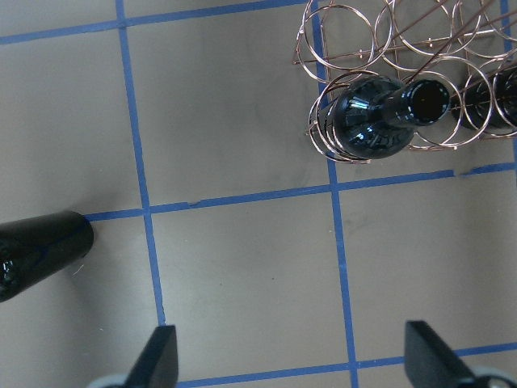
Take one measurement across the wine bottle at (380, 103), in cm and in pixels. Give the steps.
Real size ≈ 6.6 cm
Endpoints: (361, 79), (411, 140)
Apparent size = √((411 - 361)² + (140 - 79)²) = 79 px
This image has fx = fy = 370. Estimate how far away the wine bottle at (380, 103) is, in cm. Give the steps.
Depth = focal length · real size / apparent size = 370 · 6.6 / 79 = 30.9 cm
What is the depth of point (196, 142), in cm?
47.9
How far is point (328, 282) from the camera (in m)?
0.490
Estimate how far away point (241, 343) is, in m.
0.496
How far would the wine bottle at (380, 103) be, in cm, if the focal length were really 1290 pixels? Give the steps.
Depth = focal length · real size / apparent size = 1290 · 6.6 / 79 = 107.8 cm
